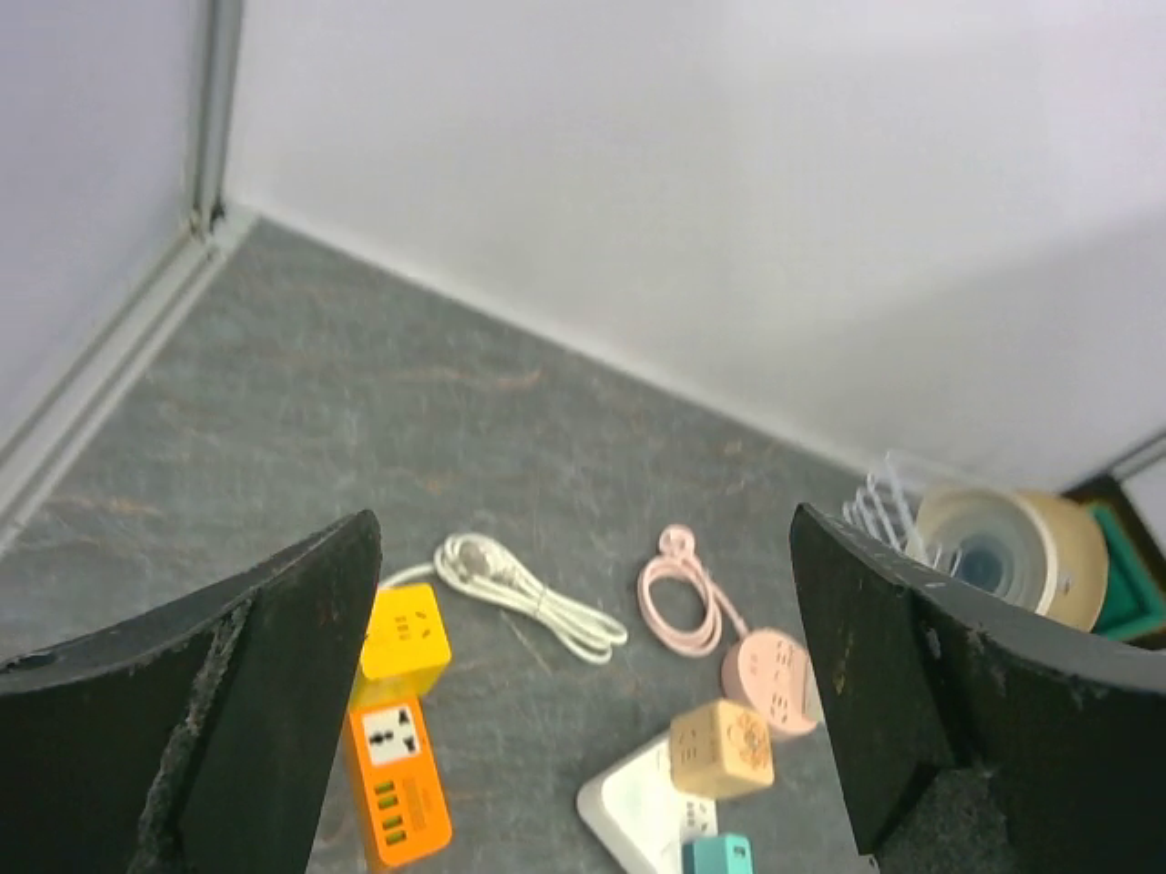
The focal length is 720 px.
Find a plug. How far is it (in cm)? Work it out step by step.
Pixel: (407, 654)
Edges: (396, 700), (422, 584)
Span in pixels = sqrt((422 - 396)**2 + (700 - 584)**2) = 119 px
True span ~ 7.9 cm
Depth = focal length * true span / span in pixels = 720 * 7.9 / 119 = 47.8 cm
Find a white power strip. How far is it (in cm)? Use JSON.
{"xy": [633, 809], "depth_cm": 52.4}
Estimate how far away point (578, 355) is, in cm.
87.3
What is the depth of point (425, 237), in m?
0.805
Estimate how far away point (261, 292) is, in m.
0.708
